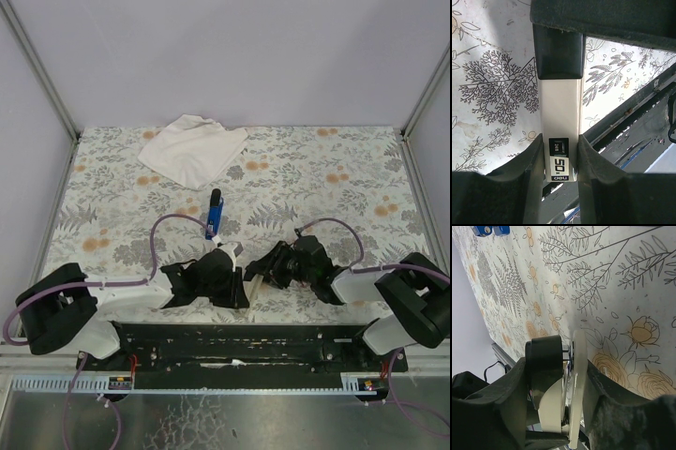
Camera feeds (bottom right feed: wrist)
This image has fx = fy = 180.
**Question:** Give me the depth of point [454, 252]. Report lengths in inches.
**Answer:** Around 23.9 inches

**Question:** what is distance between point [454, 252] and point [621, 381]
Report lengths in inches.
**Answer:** Around 27.8 inches

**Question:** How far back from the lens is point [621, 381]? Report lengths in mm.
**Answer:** Around 138 millimetres

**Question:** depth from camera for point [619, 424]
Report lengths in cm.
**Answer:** Around 5.5 centimetres

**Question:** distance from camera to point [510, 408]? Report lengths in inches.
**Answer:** Around 2.8 inches

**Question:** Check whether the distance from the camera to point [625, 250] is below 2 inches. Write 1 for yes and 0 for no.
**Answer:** 0

